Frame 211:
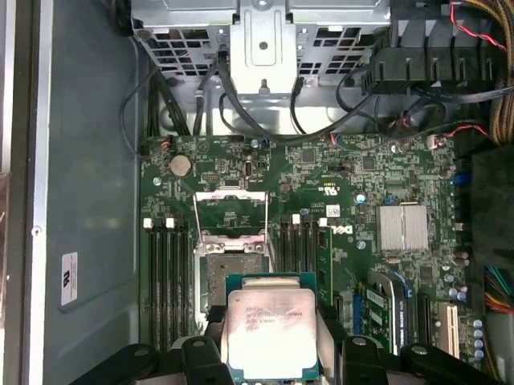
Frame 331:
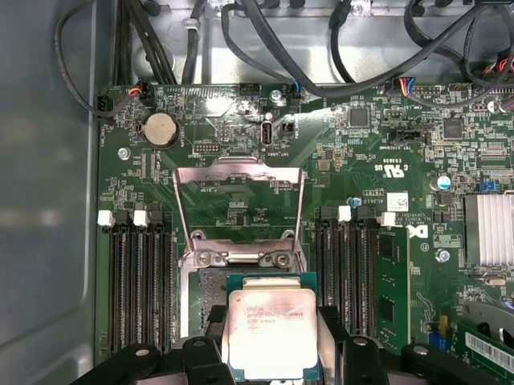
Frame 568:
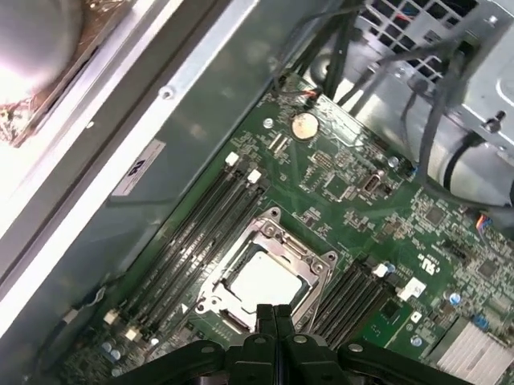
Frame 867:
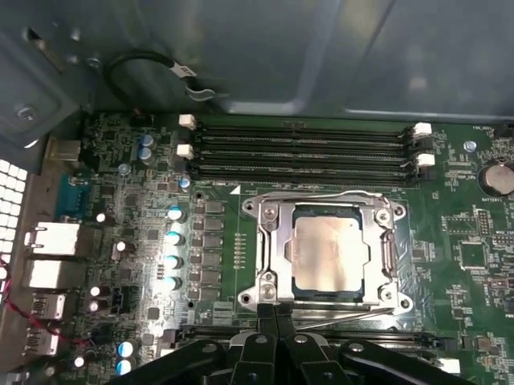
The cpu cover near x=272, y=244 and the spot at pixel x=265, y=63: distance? 4.0 in
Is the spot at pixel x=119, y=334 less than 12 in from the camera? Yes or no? yes
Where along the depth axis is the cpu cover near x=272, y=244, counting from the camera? 7.5 in
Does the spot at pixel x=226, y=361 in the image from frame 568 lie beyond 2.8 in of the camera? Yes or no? yes
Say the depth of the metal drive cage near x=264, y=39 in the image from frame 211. 9.1 in
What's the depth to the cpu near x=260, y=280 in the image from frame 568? 9.4 in
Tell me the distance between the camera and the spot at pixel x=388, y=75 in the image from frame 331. 7.4 in
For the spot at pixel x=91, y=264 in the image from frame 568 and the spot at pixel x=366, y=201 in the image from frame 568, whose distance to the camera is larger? the spot at pixel x=366, y=201 in the image from frame 568
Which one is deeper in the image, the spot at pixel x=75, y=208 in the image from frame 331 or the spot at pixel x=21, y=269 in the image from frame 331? the spot at pixel x=75, y=208 in the image from frame 331
